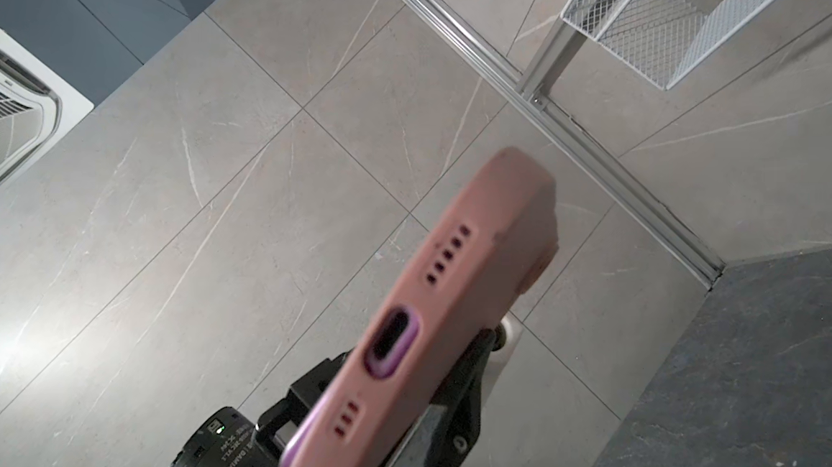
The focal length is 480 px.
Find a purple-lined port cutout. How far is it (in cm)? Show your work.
Position in the image: (400, 327)
Edges: (372, 375), (411, 309)
Apparent span = sqrt((411 - 372)^2 + (375 - 309)^2) = 77 px
Physical span ≈ 1.2 cm
Depth = focal length * physical span / apparent span = 480 * 1.2 / 77 = 7.5 cm
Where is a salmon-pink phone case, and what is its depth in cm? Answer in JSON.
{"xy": [487, 253], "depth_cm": 7.7}
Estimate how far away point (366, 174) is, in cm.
82.0
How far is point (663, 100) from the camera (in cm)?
66.2
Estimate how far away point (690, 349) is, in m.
0.684
